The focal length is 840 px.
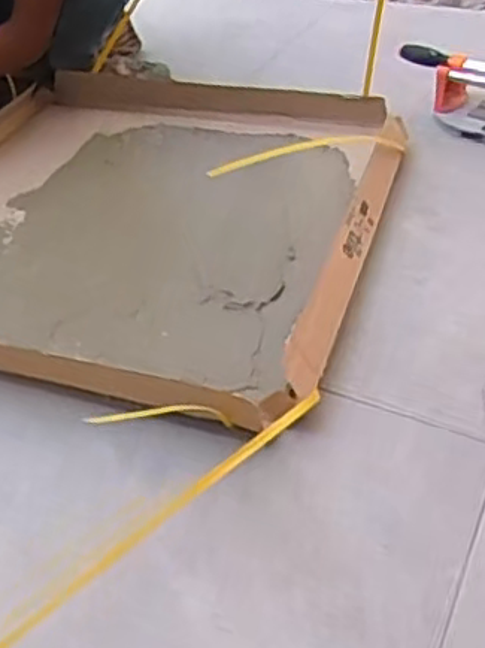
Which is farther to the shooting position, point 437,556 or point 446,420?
point 446,420

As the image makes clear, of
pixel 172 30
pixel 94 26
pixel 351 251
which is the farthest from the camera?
pixel 172 30

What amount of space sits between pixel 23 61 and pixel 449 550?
1.037 m

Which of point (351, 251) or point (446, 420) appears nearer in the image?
point (446, 420)

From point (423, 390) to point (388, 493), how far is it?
136 millimetres

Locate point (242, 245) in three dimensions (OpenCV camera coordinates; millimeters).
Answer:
(-1, -102, 1074)

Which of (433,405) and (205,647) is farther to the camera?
(433,405)

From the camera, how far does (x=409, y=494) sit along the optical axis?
79.2cm

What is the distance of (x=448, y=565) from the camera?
0.736m

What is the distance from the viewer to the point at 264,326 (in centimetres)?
93.7

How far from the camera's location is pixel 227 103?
1309 millimetres

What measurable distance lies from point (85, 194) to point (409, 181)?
1.517ft

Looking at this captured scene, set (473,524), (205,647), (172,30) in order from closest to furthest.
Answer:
1. (205,647)
2. (473,524)
3. (172,30)

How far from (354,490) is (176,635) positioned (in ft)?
0.673

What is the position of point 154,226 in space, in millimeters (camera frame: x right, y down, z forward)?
(-122, -136, 1150)

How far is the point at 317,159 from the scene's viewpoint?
1.183 m

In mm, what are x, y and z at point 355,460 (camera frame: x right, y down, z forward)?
(103, 123, 820)

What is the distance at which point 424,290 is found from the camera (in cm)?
101.2

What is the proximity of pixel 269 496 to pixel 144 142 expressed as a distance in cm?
68.7

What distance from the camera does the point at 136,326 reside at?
0.938m

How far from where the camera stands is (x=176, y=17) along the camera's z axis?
1.716m

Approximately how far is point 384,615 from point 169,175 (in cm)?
72.8

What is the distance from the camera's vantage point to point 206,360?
897 millimetres
